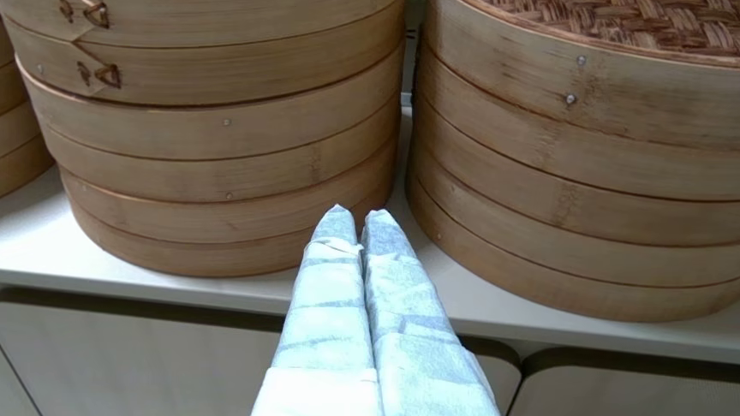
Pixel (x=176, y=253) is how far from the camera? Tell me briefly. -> The camera is separated from pixel (x=176, y=253) by 36.5 cm.
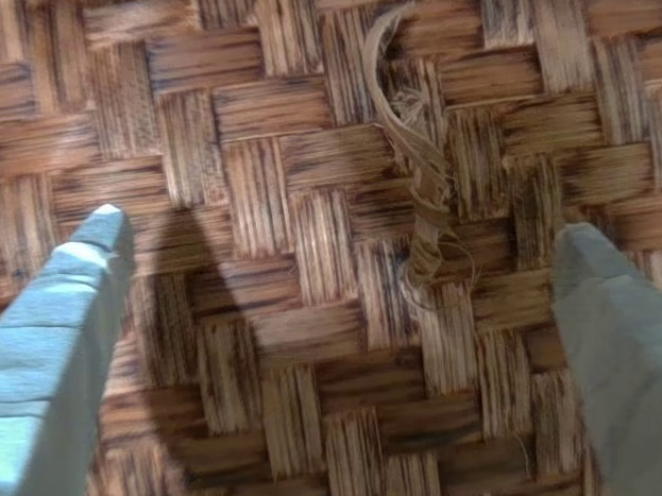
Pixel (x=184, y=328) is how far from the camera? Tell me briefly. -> The camera is separated from pixel (x=184, y=328) by 15.8 cm.
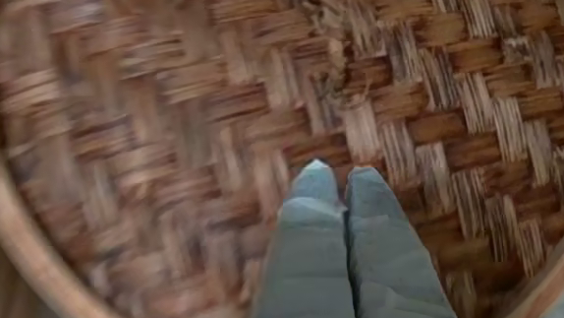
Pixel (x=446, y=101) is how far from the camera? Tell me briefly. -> The camera is separated from pixel (x=446, y=101) by 25.8 cm.
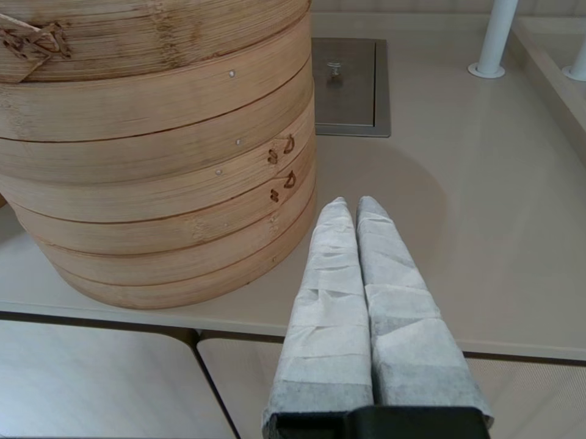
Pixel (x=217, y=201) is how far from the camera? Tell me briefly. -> The camera is separated from pixel (x=217, y=201) by 22.8 cm.
